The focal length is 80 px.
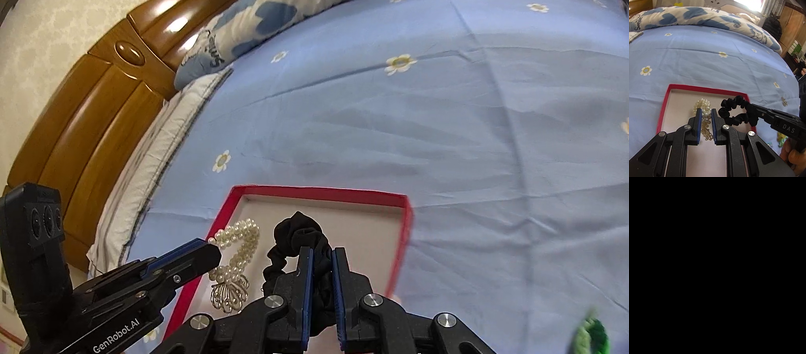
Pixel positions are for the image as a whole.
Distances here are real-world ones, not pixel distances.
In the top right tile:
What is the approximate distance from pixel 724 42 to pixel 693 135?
0.509 metres

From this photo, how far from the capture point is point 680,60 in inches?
10.59

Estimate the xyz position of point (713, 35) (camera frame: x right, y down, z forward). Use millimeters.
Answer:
(-19, -364, 490)

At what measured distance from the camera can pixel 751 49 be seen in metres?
0.540

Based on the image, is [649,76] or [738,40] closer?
[649,76]

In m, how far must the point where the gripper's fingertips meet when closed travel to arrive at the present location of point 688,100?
0.085

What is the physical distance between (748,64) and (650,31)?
707mm

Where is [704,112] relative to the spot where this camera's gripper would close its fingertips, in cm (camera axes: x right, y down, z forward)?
(-0.3, 0.1, 0.1)

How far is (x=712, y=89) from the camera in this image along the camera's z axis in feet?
0.700

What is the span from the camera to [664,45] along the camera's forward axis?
0.961 ft

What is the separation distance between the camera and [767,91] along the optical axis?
0.320 m

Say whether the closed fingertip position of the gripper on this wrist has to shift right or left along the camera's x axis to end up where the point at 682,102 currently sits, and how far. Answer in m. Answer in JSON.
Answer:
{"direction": "left", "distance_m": 0.067}

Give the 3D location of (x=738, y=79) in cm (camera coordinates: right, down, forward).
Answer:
(7.5, -3.1, 29.7)

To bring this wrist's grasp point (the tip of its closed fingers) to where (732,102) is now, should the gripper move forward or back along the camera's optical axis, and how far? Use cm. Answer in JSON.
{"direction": "forward", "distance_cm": 3.0}

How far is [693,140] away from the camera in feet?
0.209

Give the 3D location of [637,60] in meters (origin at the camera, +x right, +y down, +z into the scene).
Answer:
(-0.309, -0.115, 0.206)

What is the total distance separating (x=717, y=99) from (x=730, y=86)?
0.240 ft

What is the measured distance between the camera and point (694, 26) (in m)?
0.524

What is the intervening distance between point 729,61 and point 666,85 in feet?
0.854

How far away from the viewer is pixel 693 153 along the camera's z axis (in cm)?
12.8

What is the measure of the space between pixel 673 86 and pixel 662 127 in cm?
10.4

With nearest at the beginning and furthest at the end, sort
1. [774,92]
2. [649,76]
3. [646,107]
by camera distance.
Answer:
[646,107]
[649,76]
[774,92]

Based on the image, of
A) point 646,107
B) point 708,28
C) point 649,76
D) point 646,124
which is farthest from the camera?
point 708,28

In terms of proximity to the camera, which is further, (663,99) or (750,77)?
(750,77)

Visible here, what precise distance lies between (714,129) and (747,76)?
0.953ft

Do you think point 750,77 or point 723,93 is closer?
point 723,93

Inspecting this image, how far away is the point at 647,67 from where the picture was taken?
20.6 centimetres
